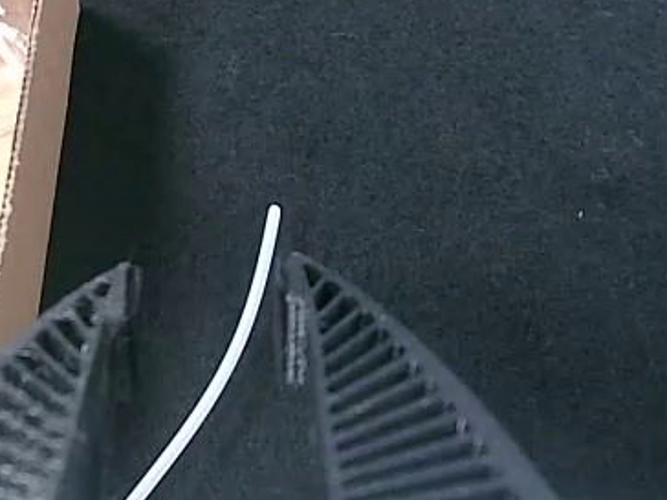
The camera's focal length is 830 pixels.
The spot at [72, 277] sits 0.207 m from the camera.
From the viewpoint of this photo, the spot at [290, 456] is 0.197 m away.
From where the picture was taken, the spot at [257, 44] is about 0.239 m away.
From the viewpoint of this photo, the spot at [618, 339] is 0.214 m away.
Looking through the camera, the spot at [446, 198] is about 0.225 m away.
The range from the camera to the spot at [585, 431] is 0.206 m.
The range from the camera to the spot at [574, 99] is 0.240 m.
